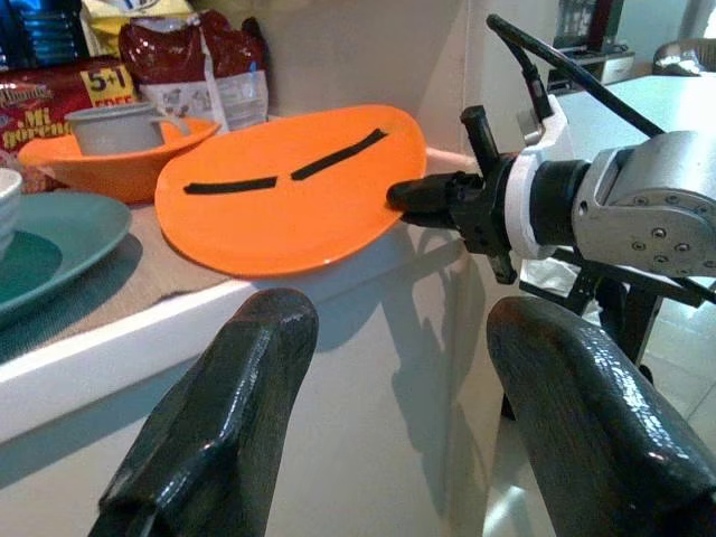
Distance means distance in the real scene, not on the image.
- the spot at pixel column 413, row 141 distance from the spot at pixel column 678, row 132: 0.19 m.
- Euclidean the spot at pixel column 280, row 100–the spot at pixel column 36, row 107: 0.29 m.
- the spot at pixel column 196, row 328 camera range: 0.27 m.
- the spot at pixel column 196, row 328–the spot at pixel column 278, row 187 distance: 0.15 m.
- range to the spot at pixel column 36, row 107: 0.49 m.
- the spot at pixel column 413, row 141 range from camera: 0.36 m.
- camera depth of the spot at pixel column 280, row 100: 0.64 m.
